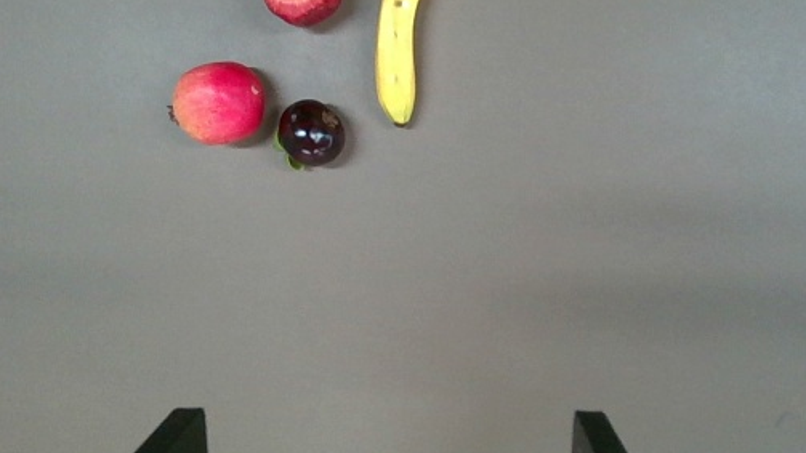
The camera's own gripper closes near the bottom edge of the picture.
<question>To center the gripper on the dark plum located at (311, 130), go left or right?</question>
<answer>left</answer>
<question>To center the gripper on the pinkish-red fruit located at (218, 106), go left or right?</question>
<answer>left</answer>
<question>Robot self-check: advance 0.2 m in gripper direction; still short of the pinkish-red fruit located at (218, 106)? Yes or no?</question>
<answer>Yes</answer>
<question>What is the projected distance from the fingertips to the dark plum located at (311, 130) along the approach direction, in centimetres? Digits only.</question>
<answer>39.3</answer>
